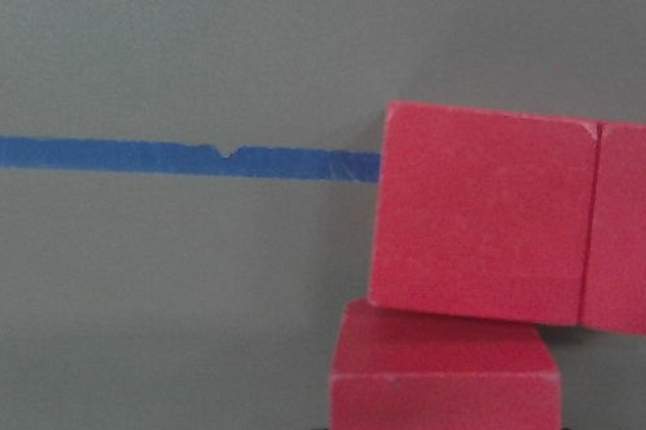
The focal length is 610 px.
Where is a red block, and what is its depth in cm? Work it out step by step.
Position in the image: (413, 376)
Opposite edges: (332, 370), (557, 370)
Size in the image = 557 - 332 = 225 px
True size: about 5.0 cm
Distance = focal length * true size / size in the image = 610 * 5.0 / 225 = 13.6 cm
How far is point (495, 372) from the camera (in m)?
0.13
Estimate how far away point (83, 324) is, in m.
0.20
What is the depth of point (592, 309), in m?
0.14
